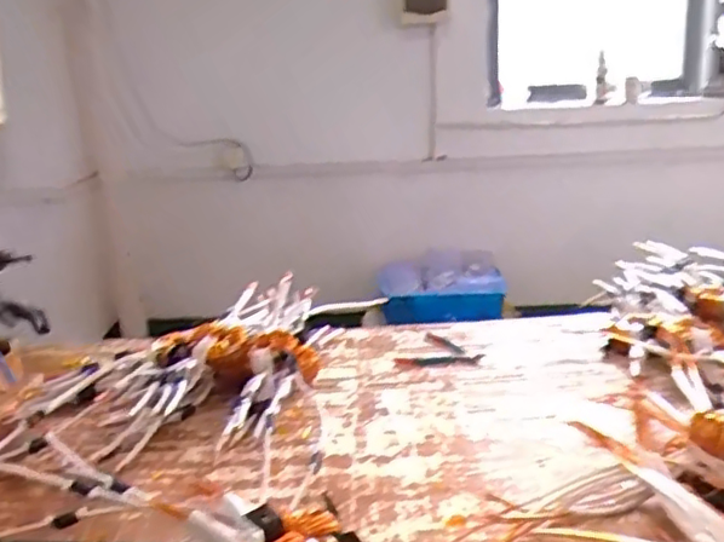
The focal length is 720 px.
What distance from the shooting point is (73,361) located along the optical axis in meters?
1.268

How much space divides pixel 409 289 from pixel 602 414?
6.617 ft

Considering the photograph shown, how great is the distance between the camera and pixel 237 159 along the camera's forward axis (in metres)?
2.887

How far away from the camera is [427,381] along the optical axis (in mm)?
1136

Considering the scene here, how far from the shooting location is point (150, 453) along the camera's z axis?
3.162 feet

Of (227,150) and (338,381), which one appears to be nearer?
(338,381)

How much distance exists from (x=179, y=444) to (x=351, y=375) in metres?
0.306

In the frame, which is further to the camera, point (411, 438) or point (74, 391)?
point (74, 391)

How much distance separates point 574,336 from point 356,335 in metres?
0.393

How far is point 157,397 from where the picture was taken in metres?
0.990

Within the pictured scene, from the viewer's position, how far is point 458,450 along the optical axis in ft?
3.074

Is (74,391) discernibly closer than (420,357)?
Yes

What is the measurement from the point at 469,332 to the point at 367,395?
318mm

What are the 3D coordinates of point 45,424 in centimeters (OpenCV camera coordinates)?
(-43.8, 21.2, 99.7)

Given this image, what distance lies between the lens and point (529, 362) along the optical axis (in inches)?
47.15

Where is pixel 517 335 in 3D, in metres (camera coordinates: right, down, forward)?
(0.288, 0.120, 1.335)

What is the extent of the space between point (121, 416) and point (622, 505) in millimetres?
672

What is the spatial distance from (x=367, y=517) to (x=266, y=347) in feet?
1.208

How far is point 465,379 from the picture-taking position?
3.741 ft

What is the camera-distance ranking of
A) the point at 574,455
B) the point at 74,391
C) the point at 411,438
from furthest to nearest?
1. the point at 74,391
2. the point at 411,438
3. the point at 574,455

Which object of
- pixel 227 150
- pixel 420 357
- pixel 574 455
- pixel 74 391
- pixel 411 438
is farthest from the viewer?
pixel 227 150

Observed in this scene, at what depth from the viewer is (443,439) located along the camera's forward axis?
3.170 ft

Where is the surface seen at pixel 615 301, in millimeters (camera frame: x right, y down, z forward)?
(465, 57, 1323)
